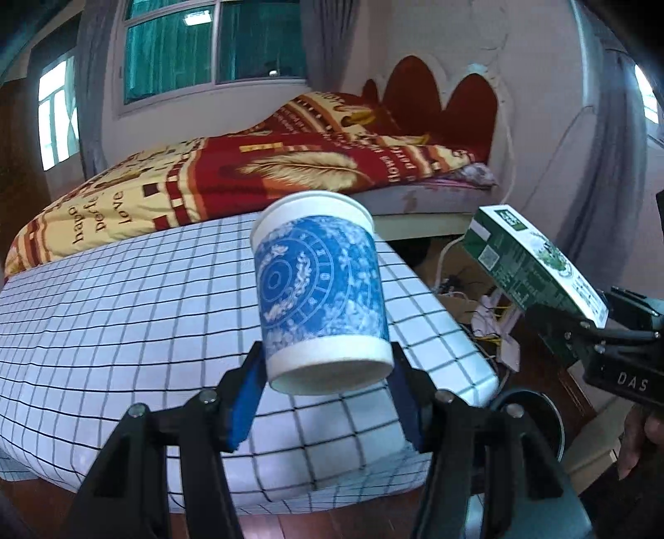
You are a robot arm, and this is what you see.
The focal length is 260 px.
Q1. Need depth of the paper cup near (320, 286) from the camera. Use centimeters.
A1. 9.2 cm.

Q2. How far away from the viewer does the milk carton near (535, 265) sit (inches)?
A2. 4.7 in.

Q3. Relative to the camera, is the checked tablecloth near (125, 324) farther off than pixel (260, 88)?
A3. No.

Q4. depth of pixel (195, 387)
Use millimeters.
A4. 226 mm.

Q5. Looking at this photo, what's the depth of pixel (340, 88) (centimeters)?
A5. 163.1 cm.

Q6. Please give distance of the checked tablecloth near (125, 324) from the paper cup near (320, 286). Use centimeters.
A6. 35.7 cm.

